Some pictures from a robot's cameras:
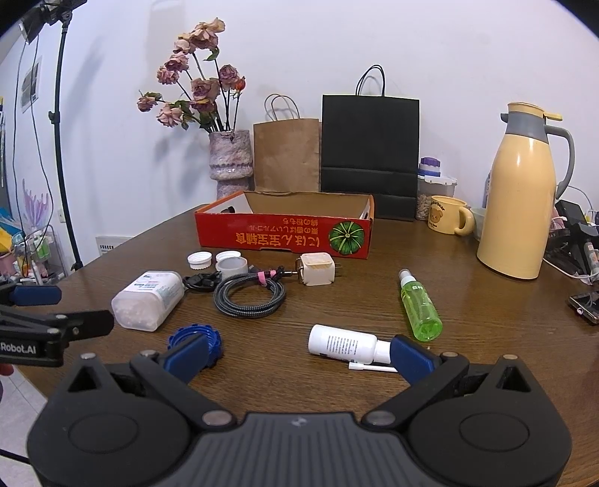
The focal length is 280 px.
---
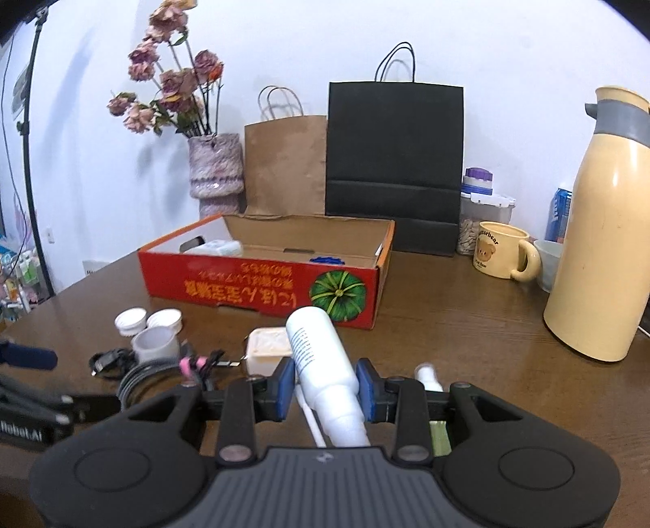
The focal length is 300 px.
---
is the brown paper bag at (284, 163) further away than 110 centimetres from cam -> No
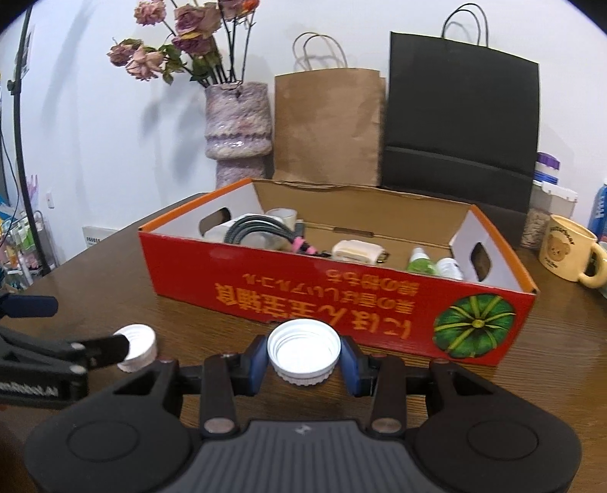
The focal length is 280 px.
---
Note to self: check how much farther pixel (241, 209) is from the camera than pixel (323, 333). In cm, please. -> 25.6
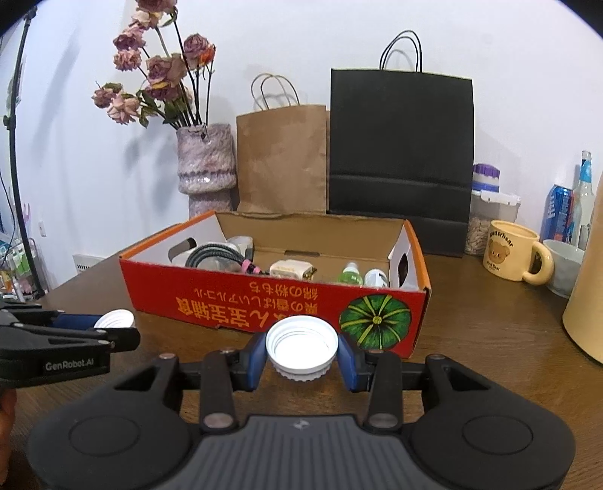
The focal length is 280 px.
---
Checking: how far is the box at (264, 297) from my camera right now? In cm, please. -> 24.1
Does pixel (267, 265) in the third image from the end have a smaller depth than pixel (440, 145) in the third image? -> Yes
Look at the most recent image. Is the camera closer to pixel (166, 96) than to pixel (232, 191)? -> Yes
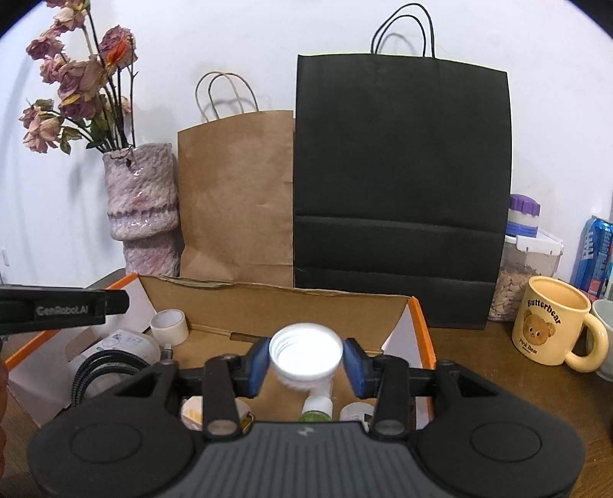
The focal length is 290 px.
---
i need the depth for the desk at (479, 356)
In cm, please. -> 27.2
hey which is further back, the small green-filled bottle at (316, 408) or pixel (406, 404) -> small green-filled bottle at (316, 408)
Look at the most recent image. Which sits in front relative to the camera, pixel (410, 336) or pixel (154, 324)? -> pixel (410, 336)
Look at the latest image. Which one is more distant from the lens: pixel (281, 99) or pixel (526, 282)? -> pixel (281, 99)
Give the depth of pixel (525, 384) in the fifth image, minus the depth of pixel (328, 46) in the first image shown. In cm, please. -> -41.4
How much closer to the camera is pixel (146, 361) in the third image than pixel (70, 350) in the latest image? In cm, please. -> 3.6
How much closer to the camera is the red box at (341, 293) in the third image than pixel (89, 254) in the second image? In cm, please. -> 85.5
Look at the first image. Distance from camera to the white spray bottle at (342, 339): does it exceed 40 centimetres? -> No
